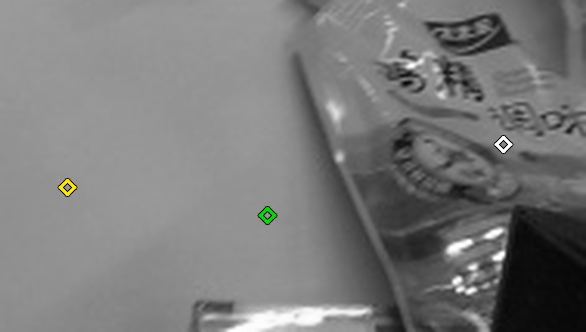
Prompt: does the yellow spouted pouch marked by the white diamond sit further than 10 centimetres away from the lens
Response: Yes

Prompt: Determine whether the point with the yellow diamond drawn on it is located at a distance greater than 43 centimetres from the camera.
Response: No

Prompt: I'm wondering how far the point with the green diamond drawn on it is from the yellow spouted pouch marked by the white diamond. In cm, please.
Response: 8.6 centimetres

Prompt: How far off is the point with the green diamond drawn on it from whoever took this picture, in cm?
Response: 22.6 centimetres

